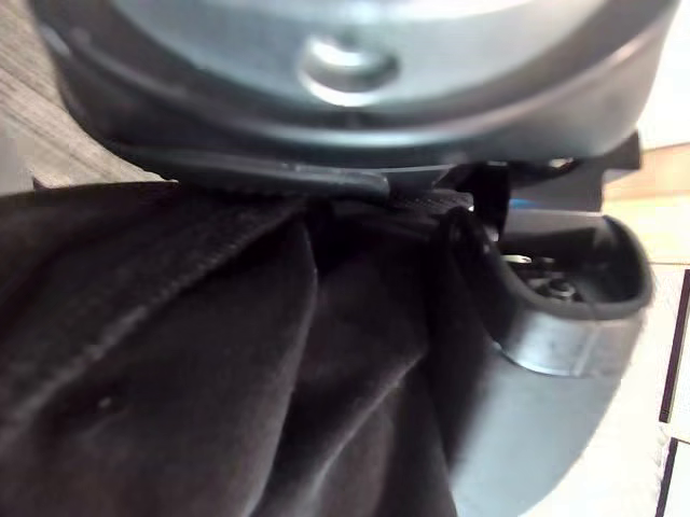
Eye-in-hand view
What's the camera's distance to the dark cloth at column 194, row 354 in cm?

5.1 cm

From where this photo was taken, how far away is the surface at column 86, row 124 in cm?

5.4 cm

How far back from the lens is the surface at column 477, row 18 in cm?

3.9 cm

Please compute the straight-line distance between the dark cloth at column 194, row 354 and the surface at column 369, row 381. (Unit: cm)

3.1 cm

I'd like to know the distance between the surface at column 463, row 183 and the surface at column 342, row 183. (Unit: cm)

2.8 cm

